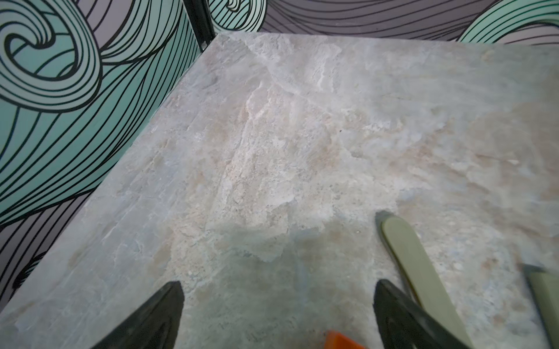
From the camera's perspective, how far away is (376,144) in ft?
0.658

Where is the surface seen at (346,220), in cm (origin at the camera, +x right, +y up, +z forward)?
(5.8, -3.2, 16.1)

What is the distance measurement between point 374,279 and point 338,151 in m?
0.110

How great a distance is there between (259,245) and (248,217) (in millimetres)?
24

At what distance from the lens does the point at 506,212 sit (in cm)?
15.7

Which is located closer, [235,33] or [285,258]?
[285,258]

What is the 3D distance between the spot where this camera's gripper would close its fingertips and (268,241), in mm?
61

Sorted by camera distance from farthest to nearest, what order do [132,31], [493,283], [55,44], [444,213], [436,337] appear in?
[132,31], [55,44], [444,213], [493,283], [436,337]

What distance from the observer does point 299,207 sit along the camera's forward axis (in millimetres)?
169

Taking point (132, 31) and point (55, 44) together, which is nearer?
point (55, 44)

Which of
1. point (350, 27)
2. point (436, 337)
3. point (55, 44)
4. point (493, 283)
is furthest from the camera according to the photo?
point (350, 27)

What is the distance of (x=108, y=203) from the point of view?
18.6cm

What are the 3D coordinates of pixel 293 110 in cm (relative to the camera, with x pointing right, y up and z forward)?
(2.1, 7.6, 23.5)

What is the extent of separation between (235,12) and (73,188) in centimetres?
35.7

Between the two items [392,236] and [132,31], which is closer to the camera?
[392,236]

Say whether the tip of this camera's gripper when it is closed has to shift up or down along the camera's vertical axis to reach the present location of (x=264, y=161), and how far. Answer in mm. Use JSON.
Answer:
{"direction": "up", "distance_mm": 66}

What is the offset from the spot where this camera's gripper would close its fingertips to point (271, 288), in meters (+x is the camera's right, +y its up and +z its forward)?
(-0.003, -0.023, 0.043)

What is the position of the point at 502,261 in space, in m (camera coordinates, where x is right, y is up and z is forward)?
(0.162, -0.056, 0.139)

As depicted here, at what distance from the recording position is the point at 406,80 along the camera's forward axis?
253 mm

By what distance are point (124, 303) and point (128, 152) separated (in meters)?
0.149

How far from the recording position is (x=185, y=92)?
0.898ft

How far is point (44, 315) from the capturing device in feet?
0.456

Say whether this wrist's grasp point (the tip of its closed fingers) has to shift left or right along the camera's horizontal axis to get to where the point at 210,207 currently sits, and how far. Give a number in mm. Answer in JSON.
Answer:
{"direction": "left", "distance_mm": 58}

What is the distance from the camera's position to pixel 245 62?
300 mm

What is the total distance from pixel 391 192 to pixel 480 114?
150 mm

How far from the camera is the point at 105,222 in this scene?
0.574 feet
